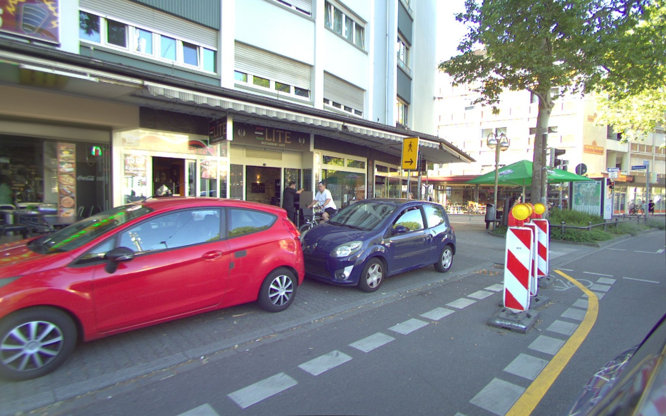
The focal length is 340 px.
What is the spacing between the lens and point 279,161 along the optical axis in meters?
12.1

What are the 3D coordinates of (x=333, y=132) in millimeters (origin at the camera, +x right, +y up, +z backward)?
(165, 2464, -12360)

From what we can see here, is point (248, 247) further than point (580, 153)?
No

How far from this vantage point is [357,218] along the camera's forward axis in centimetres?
623

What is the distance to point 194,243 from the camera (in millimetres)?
3751

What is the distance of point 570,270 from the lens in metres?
7.36

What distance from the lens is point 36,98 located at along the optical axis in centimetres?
722

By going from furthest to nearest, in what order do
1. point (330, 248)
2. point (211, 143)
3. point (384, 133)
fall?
point (384, 133) → point (211, 143) → point (330, 248)

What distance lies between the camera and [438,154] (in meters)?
19.2

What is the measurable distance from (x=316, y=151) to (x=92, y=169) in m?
6.80

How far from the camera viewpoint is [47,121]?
7.33 metres

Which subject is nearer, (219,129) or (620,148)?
(219,129)

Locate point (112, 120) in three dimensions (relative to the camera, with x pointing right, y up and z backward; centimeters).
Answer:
(-507, 190, -808)

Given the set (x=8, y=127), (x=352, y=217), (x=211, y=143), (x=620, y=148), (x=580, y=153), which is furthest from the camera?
(x=620, y=148)

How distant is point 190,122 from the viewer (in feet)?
30.7

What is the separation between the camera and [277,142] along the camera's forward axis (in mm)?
11113

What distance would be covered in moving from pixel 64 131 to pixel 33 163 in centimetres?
596

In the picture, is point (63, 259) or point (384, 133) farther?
point (384, 133)

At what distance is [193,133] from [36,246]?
642 cm

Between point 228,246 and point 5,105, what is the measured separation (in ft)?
21.2

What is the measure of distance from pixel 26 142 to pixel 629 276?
56.1ft

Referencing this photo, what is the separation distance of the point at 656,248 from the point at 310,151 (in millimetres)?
11143

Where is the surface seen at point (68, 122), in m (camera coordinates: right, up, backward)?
(-5.71, 1.73, -7.56)
